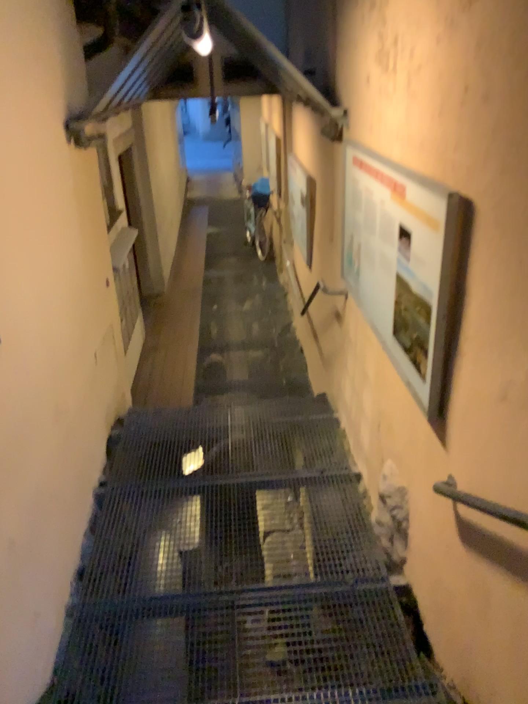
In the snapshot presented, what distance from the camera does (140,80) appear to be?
3975 mm

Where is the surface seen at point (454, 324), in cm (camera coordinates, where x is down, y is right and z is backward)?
(-7, 67, -203)

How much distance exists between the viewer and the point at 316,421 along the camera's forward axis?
4.33 meters

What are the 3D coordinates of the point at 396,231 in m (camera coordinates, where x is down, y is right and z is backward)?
(-0.51, 0.60, -2.61)

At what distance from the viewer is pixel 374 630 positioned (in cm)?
269

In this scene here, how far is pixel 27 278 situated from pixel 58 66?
4.64 ft

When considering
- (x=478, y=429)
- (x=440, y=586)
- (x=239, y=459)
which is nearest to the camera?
(x=478, y=429)

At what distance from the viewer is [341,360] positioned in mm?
4246

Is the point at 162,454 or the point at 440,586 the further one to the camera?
the point at 162,454

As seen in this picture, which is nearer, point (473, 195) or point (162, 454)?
point (473, 195)

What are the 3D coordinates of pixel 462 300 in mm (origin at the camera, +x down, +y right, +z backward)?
(-152, 681, -1977)

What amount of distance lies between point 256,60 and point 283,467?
112 inches

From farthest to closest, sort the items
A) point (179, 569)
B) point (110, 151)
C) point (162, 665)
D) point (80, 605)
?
point (110, 151) > point (179, 569) > point (80, 605) > point (162, 665)

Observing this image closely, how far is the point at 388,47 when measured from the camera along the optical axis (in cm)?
261

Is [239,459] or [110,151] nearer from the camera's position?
[239,459]

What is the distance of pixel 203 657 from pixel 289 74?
368 cm

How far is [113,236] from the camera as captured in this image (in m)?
4.80

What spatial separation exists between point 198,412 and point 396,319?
88.4 inches

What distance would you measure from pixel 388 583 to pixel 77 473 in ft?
6.14

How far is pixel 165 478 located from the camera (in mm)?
3812

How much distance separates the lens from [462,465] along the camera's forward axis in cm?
206

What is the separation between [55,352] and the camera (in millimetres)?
3176

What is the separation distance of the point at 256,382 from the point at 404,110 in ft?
9.58
